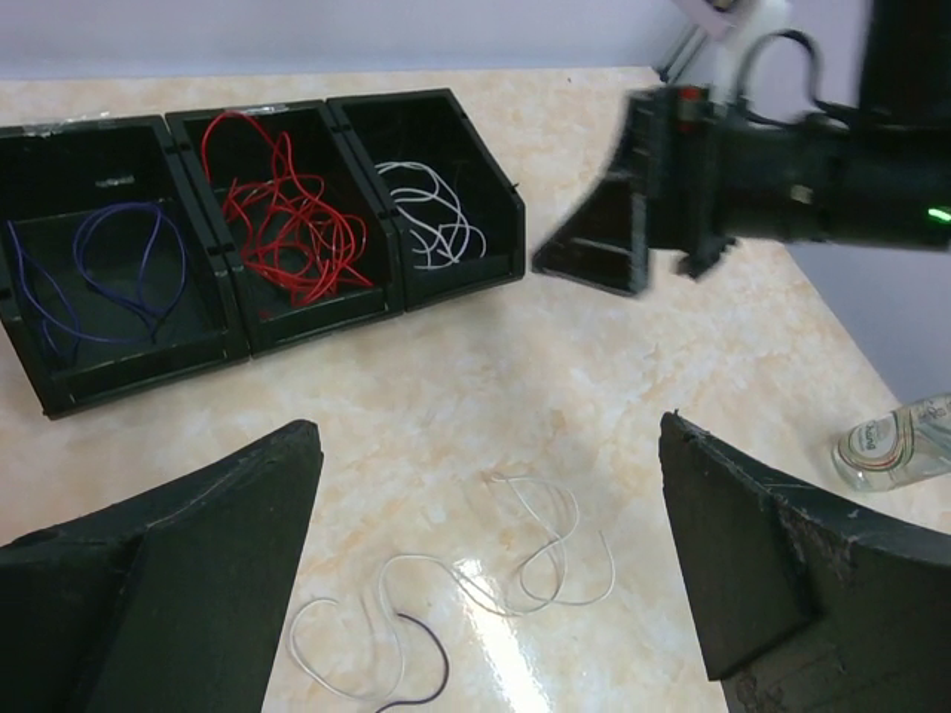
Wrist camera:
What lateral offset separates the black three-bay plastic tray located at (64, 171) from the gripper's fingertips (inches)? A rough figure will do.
From here, 12 inches to the left.

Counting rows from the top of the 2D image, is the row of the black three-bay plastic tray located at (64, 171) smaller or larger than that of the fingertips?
The row number is smaller for the black three-bay plastic tray located at (64, 171).

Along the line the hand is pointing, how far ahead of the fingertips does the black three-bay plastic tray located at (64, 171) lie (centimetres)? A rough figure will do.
27 centimetres from the fingertips.

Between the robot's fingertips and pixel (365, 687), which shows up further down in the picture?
Pixel (365, 687) is further down in the picture.

